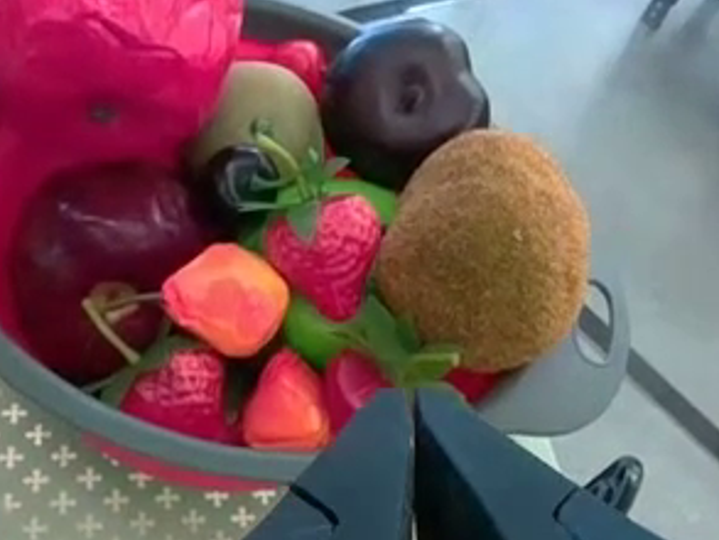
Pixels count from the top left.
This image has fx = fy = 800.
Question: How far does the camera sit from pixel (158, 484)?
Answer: 10.0 inches

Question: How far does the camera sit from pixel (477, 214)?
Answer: 8.1 inches

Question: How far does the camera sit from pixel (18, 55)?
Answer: 8.1 inches

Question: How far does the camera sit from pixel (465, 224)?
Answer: 8.1 inches

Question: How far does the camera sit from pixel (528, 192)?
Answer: 8.4 inches

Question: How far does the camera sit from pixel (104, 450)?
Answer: 7.5 inches

